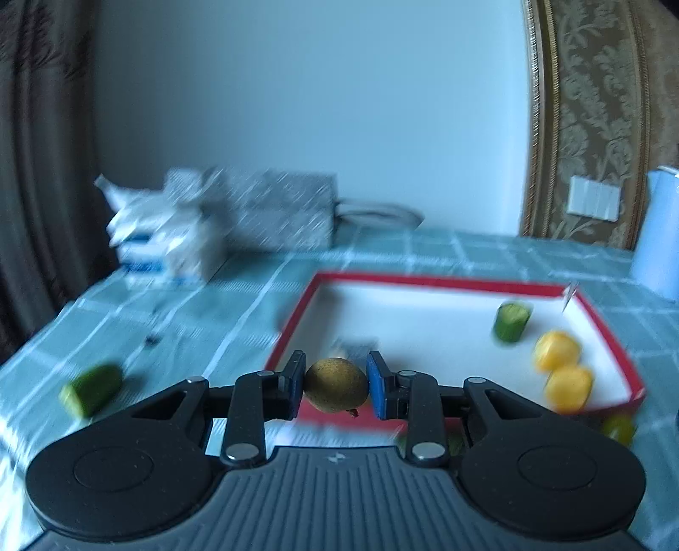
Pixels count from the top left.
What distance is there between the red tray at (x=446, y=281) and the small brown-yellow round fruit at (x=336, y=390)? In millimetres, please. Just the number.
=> 250
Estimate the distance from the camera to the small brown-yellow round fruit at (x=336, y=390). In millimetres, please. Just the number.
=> 127
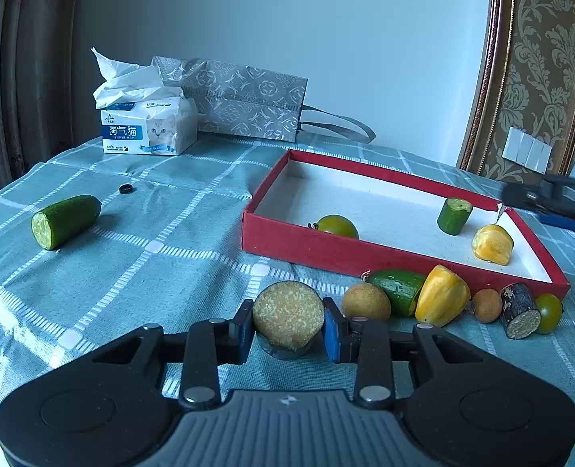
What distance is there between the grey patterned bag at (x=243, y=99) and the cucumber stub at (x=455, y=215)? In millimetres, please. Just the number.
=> 379
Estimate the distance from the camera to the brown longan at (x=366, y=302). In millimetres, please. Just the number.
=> 170
